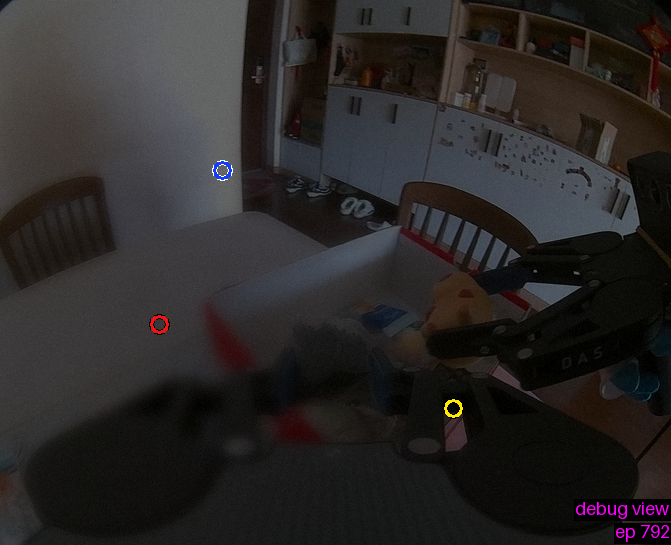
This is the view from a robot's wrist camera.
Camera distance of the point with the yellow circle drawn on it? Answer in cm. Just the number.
9.0
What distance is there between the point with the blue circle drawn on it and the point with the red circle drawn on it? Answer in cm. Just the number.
100.7
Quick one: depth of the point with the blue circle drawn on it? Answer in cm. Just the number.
120.4
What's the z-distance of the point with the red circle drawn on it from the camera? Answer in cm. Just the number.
36.8
